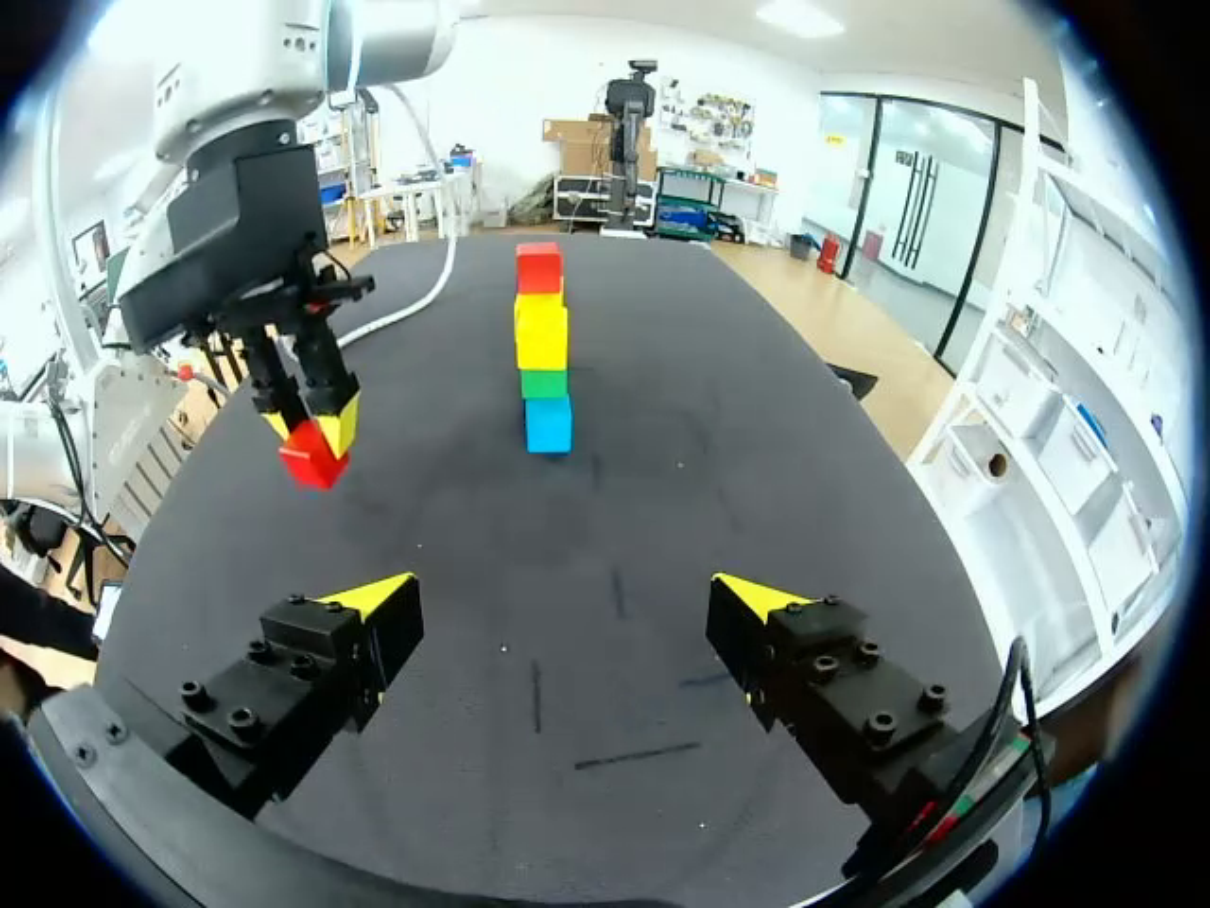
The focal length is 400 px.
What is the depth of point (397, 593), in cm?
8.8
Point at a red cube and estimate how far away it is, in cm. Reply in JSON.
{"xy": [539, 260], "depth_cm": 24.9}
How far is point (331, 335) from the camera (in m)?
0.175
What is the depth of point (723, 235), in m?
3.779
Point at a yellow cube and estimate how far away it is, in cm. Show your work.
Position in the image: (539, 326)
Opposite edges: (515, 334), (568, 334)
Apparent span = 568 - 515 = 53 px
True span ≈ 3.2 cm
Distance = focal length · true span / apparent span = 400 · 3.2 / 53 = 24.2 cm
